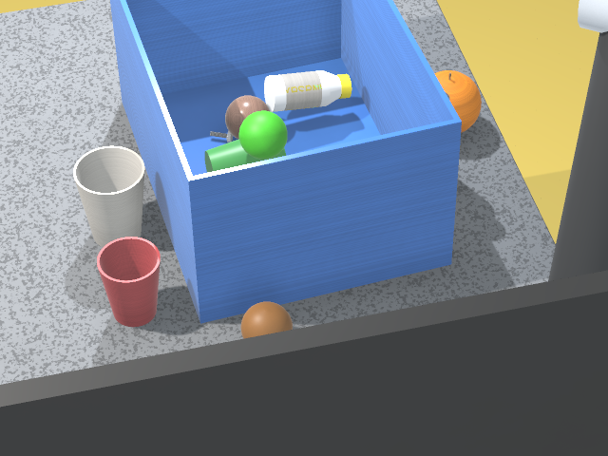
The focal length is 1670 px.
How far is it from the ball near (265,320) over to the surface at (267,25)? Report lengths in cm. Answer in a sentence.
The 3D distance between the ball near (265,320) and the surface at (267,25) comes to 48 cm.
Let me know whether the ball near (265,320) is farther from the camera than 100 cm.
yes
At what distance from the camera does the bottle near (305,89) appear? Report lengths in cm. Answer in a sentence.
Seen from the camera, the bottle near (305,89) lies at a depth of 205 cm.
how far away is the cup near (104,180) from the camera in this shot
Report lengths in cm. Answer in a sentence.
The z-distance from the camera to the cup near (104,180) is 196 cm.
